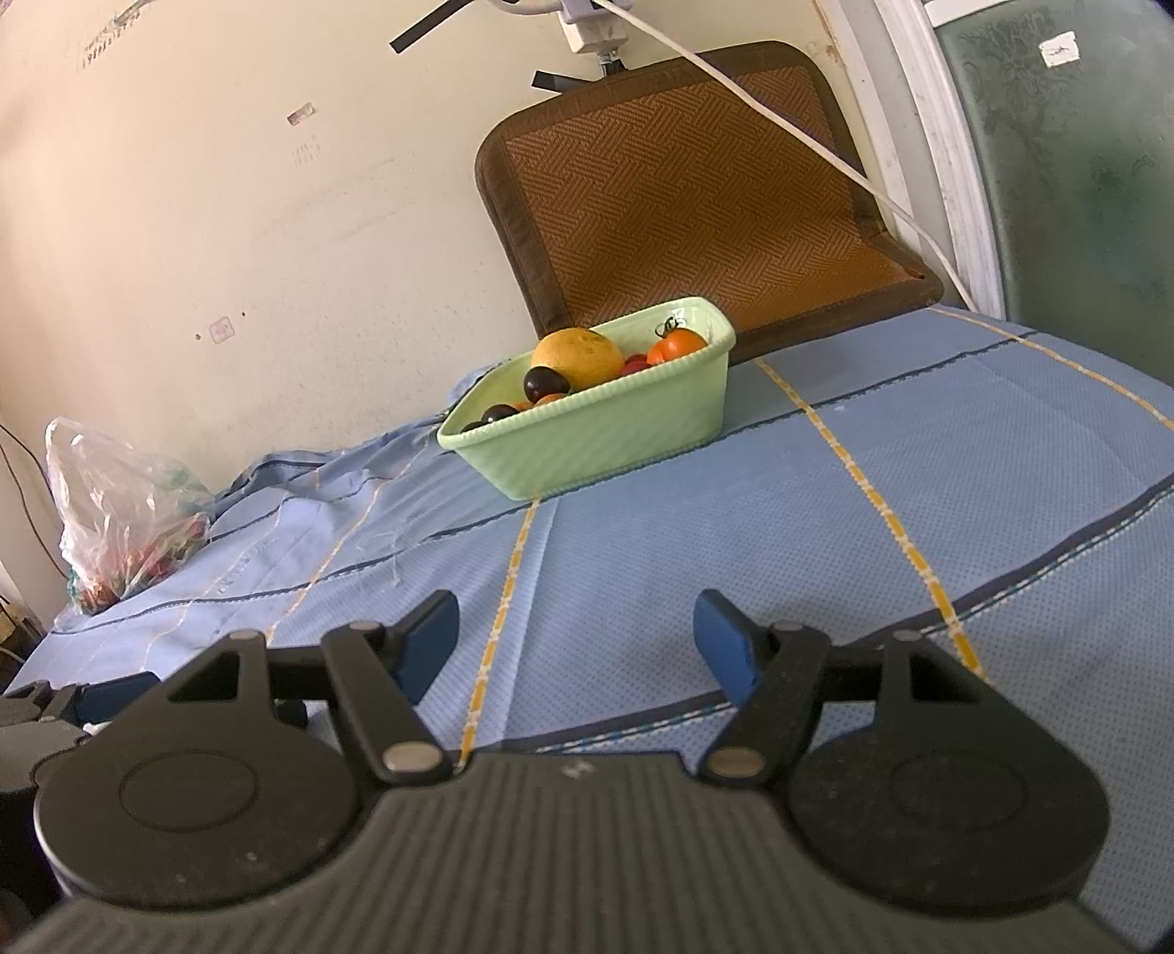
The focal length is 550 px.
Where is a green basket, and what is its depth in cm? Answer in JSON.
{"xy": [650, 415], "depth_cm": 26.8}
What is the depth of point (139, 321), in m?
0.51
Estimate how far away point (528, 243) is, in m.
0.47
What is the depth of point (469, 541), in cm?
28.1
